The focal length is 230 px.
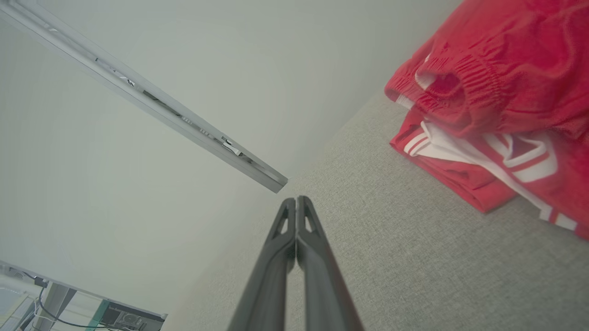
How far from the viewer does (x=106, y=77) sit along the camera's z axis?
16.68 inches

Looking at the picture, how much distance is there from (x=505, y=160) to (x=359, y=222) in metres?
0.132

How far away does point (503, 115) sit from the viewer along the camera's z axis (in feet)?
0.431

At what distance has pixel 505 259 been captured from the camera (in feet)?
0.426

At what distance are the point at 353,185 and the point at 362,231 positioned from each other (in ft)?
0.213

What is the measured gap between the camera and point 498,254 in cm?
13.4

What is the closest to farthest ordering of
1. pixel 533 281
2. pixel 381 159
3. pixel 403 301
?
pixel 533 281 → pixel 403 301 → pixel 381 159

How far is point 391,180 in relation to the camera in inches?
9.04

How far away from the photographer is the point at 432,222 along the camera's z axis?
17.4 cm

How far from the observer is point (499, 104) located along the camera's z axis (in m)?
0.128

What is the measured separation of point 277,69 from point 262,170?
0.248 meters

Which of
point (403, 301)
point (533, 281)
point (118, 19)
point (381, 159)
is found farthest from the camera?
point (118, 19)

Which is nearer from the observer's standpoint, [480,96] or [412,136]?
[480,96]

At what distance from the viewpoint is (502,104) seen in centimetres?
12.8

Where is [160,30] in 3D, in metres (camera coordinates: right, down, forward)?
(-0.240, -0.249, 0.402)

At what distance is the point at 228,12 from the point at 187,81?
0.154m

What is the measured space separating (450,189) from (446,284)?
0.072 meters

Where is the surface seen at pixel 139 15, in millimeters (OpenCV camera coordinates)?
(-271, -268, 387)

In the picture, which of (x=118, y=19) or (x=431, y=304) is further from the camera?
(x=118, y=19)

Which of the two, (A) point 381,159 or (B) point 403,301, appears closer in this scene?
(B) point 403,301

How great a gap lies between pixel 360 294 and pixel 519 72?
188mm

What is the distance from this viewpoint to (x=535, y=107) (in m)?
0.118

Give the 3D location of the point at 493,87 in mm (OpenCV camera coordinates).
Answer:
(117, -46, 125)
